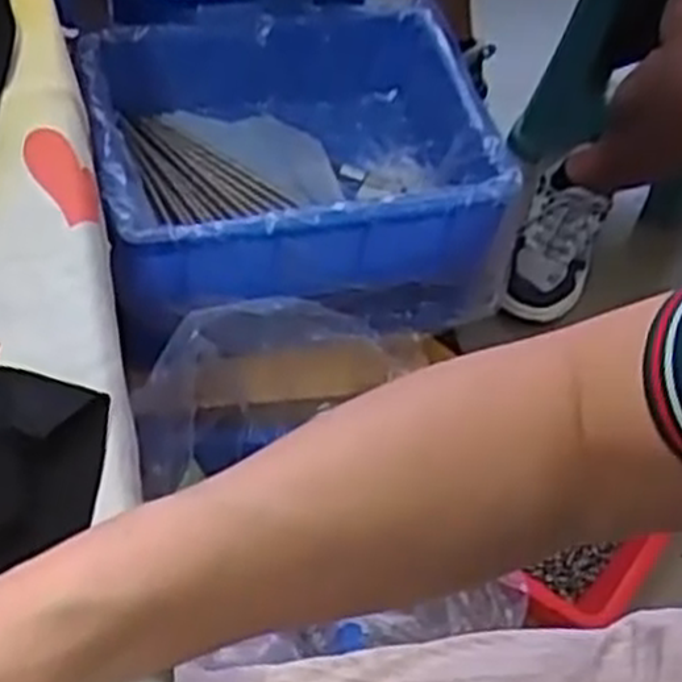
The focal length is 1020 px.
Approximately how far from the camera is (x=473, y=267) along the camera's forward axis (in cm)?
111.8

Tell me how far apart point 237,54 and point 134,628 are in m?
1.01

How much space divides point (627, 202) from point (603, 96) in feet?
0.60

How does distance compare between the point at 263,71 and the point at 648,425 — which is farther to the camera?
the point at 263,71

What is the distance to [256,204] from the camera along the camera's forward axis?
3.851ft

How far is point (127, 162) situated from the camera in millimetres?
1048

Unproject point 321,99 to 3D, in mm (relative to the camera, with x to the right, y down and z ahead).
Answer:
(-25, -278, 1229)

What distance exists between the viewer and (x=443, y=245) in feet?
3.50

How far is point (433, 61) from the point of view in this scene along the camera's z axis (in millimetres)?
1194

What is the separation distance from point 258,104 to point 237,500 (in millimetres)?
990

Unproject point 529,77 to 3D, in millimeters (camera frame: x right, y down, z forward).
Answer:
(281, -394, 1635)

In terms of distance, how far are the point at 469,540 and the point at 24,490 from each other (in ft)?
0.45

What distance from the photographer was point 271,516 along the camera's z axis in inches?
10.66

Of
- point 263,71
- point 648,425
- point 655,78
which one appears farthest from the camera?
point 263,71

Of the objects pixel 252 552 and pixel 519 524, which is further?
pixel 519 524

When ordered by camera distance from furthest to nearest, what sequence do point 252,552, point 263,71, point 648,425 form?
point 263,71, point 648,425, point 252,552

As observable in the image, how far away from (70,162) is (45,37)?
0.07m

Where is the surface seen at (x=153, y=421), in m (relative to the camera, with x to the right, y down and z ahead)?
(-0.187, 0.080, 1.002)

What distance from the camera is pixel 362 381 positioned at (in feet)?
3.74

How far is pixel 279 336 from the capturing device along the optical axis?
1.04 m

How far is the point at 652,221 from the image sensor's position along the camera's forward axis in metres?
1.44

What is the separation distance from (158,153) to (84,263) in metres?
0.82

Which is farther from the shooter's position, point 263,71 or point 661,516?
point 263,71
